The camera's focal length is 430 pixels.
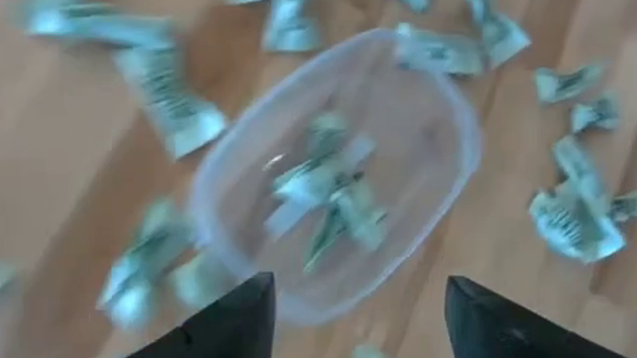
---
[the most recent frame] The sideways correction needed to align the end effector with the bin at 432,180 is 0.06 metres right.
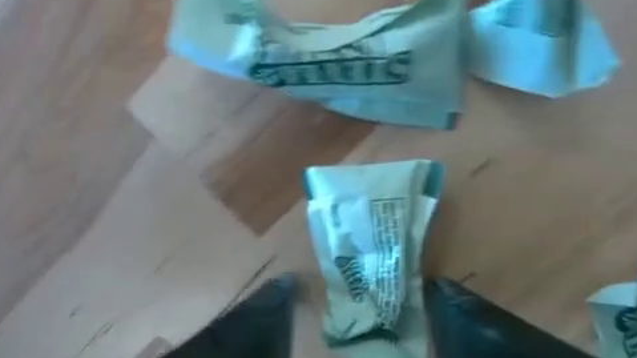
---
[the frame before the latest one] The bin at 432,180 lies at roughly 0.27 metres from the camera.
